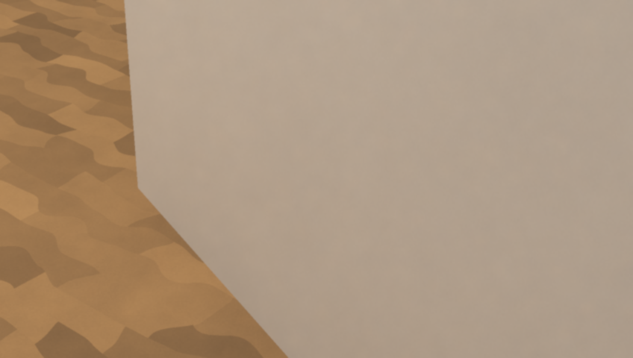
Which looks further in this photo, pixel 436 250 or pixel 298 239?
pixel 298 239

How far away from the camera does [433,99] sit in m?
0.241

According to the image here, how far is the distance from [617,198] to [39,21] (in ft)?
1.838

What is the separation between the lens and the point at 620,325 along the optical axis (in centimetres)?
20.3

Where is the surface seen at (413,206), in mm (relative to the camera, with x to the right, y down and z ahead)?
(28, 8, 261)

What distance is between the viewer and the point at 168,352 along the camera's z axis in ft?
1.185

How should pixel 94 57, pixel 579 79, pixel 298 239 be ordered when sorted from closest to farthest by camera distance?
pixel 579 79 < pixel 298 239 < pixel 94 57

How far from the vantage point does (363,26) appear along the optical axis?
260mm

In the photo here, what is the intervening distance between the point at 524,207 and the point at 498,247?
1.7 centimetres

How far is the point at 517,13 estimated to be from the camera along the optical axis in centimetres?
20.6

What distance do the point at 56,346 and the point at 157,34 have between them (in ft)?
0.452

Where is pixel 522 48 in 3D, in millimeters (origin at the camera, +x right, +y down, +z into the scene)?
(47, -30, 208)

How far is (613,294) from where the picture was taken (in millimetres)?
202

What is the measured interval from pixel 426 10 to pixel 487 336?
0.088 meters

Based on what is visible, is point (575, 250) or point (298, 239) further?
point (298, 239)

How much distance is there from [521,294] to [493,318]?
1.5 cm

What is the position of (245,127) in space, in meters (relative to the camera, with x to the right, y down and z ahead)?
(-0.027, -0.019, 0.343)

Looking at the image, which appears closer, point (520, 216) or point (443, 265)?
point (520, 216)

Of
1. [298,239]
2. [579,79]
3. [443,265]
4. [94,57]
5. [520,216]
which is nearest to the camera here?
[579,79]

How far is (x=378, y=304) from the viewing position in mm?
291

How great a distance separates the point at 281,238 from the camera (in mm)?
340

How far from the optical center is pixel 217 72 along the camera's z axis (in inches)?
13.86

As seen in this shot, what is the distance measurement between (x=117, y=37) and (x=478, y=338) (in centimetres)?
46.4
